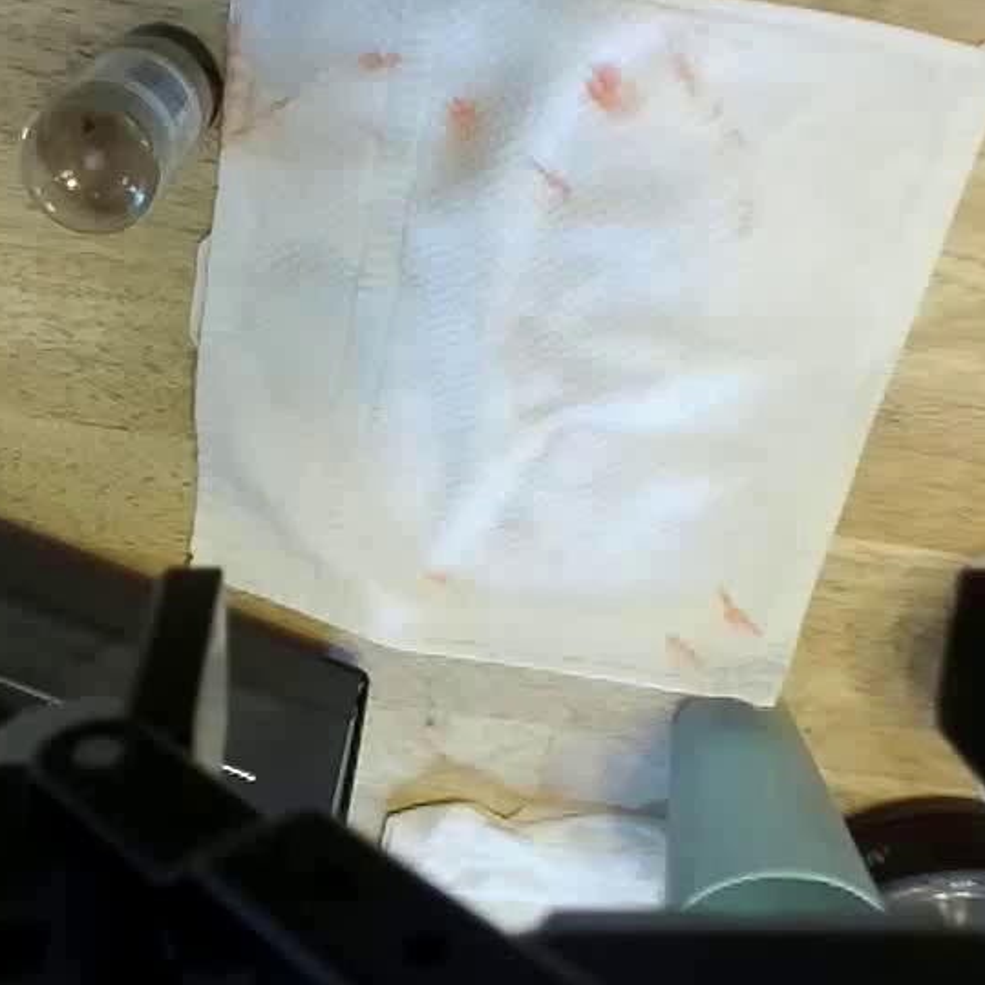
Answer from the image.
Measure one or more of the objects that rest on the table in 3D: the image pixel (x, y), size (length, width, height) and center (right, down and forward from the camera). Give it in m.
- clear glass jar: [105, 147], [0.046, 0.042, 0.107], [-0.119, -0.130, 0.441] m

